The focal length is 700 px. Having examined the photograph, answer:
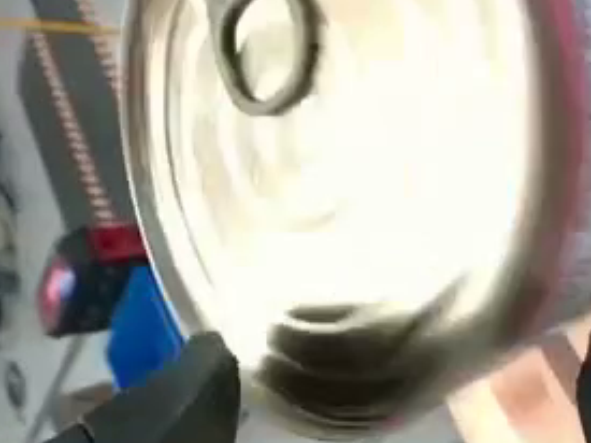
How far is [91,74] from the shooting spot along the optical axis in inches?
117.22

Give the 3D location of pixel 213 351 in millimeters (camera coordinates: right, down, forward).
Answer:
(-11, 18, 98)

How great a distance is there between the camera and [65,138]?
3239 millimetres

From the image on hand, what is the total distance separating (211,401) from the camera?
0.09 m

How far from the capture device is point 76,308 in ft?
8.90

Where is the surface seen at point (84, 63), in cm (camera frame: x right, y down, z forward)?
(-88.6, -66.6, 302.9)

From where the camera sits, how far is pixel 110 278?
2.60 m

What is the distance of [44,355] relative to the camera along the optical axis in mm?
3678

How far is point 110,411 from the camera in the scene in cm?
7.8

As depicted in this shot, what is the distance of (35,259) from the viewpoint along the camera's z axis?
3700mm

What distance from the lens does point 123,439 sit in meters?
0.07

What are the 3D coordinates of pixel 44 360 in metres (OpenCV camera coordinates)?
(-1.305, 0.725, 3.683)
